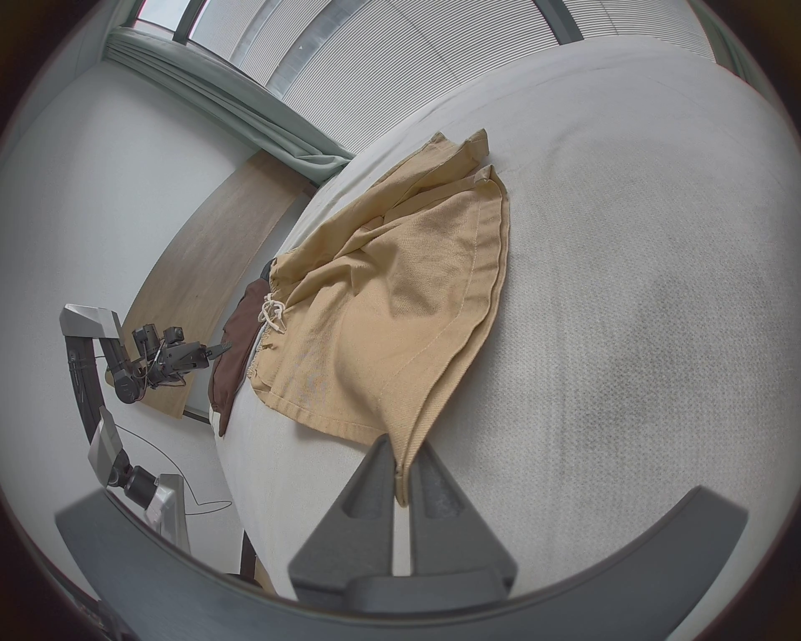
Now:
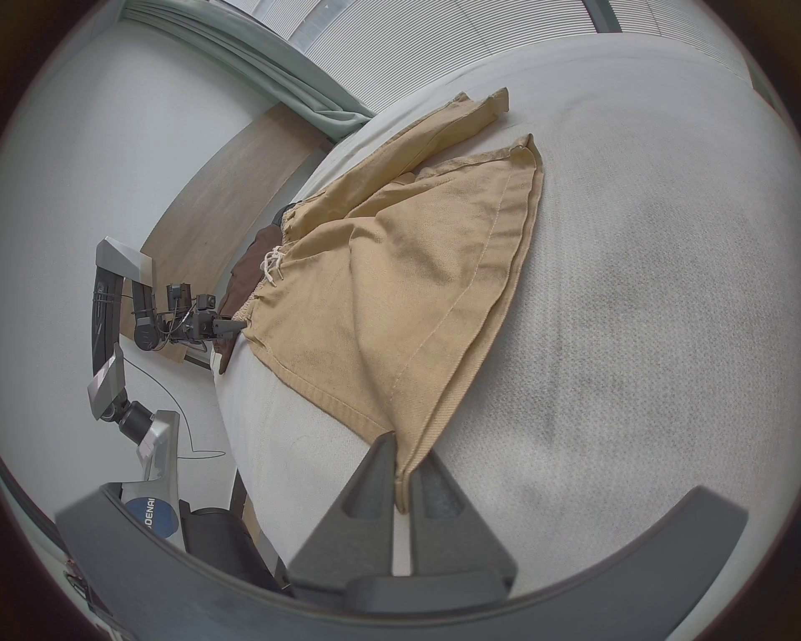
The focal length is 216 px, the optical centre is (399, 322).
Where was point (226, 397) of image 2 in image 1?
[229, 463]
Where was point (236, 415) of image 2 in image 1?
[240, 486]
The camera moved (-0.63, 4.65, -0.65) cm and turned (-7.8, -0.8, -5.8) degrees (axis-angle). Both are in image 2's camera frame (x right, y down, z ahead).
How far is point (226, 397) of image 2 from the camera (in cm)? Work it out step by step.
Match in image 1: (229, 463)
Lens distortion: too large to triangulate
Estimated depth ~ 35.6 cm
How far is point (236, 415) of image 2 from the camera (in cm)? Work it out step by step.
Match in image 1: (240, 486)
Lens distortion: too large to triangulate
Estimated depth ~ 27.8 cm
